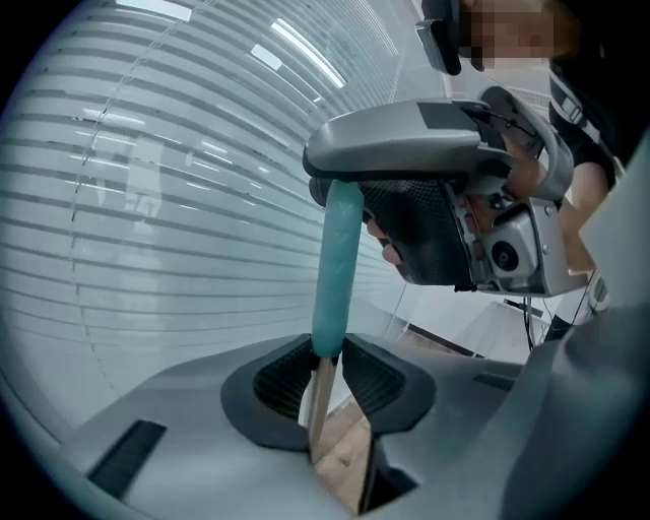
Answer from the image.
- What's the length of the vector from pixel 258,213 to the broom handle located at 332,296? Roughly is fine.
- I get 129 mm.
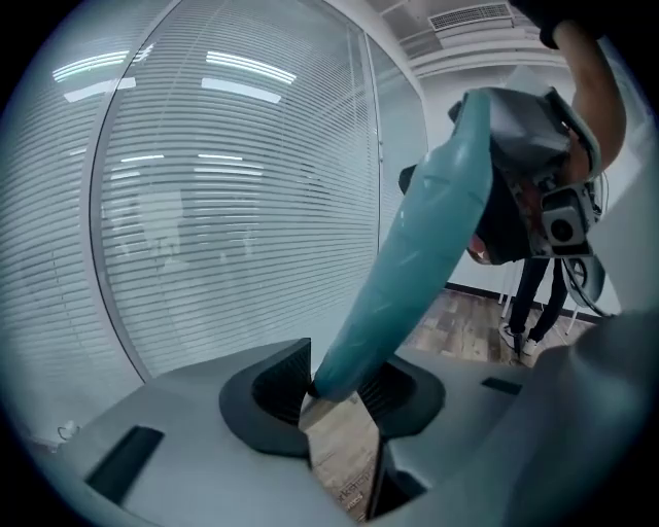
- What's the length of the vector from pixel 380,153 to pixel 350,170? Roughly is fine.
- I get 322 mm.
